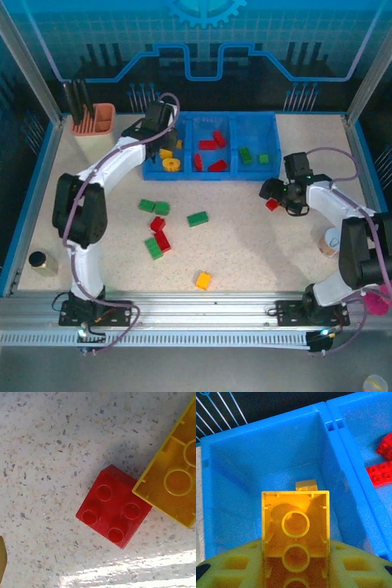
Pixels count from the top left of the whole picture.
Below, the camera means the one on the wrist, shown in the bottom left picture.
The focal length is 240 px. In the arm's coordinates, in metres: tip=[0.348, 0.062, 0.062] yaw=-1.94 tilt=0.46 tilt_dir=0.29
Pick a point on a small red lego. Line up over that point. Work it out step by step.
Small red lego: at (113, 514)
Going straight down, the gripper lands at: (118, 521)
Offset right in the image ~ -0.002 m
Offset up in the image ~ 0.003 m
Image right, in the arm's axes = (cos(yaw), sin(yaw)) = (cos(-1.94), sin(-1.94)) = (-0.361, -0.933)
Image up, in the arm's axes = (-sin(yaw), cos(yaw)) = (0.933, -0.361)
Move = offset right * image right + offset up * image up = -0.002 * (-0.361, -0.933) + 0.003 * (0.933, -0.361) = (0.004, 0.001) m
Goal = tip + move = (0.348, 0.062) + (0.004, 0.001) = (0.352, 0.063) m
Distance to move = sqrt(0.004**2 + 0.001**2) = 0.004 m
Already lined up (within 0.02 m)? 0.004 < 0.02, so yes
